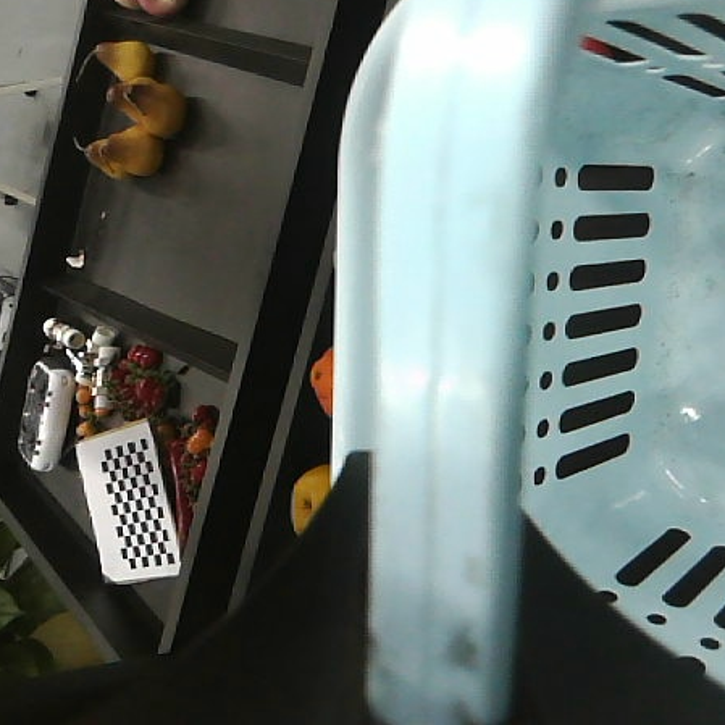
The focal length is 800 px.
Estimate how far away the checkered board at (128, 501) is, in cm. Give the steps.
Actual size ~ 21.1 cm
Edges: (112, 428), (146, 579)
Size in pixels = sqrt((146 - 112)**2 + (579 - 428)**2) = 155 px
Distance from the camera = focal length * actual size / size in pixels = 800 * 21.1 / 155 = 108.9 cm
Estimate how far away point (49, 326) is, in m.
1.368
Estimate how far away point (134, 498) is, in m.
1.101
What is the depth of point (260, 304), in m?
0.892
